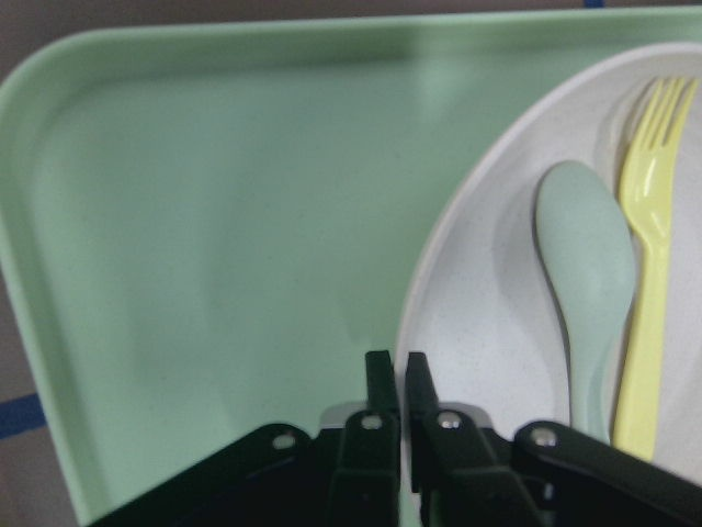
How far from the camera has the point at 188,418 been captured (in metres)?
0.169

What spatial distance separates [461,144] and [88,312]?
0.463 feet

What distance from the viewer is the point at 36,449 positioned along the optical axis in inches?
6.01

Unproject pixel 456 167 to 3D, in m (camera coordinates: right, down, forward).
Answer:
(0.037, -0.036, 0.197)

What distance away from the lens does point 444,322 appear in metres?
0.176

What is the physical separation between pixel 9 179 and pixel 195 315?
0.210 ft

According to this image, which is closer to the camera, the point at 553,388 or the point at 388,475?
the point at 388,475

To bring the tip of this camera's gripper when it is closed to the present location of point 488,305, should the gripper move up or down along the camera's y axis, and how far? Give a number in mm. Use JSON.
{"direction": "up", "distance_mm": 23}

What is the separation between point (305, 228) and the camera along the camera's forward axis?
0.580ft

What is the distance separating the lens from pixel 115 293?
15.6 cm

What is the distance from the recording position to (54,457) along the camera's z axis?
0.507ft

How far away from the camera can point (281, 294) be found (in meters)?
0.176

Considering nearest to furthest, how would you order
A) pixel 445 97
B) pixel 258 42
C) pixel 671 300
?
1. pixel 258 42
2. pixel 445 97
3. pixel 671 300

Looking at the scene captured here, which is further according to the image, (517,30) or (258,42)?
(517,30)

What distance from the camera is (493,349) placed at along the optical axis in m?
0.187

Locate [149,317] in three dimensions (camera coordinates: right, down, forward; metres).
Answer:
(-0.066, 0.018, 0.160)

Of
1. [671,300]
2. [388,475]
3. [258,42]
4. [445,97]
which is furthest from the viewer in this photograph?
[671,300]

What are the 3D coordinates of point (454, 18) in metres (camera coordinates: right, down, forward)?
(0.033, -0.085, 0.179)

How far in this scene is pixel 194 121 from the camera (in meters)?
0.159

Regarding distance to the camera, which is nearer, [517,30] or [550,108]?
[550,108]

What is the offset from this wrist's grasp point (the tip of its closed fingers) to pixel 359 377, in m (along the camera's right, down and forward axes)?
(-0.012, 0.004, 0.032)

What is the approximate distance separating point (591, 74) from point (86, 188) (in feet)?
0.510

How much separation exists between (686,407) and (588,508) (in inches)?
6.38

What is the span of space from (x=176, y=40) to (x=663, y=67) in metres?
0.156

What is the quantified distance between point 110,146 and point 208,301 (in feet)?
0.181

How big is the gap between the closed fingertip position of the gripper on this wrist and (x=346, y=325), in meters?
0.036

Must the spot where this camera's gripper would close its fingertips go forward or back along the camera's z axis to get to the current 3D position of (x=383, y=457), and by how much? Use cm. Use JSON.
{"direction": "back", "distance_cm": 6.0}
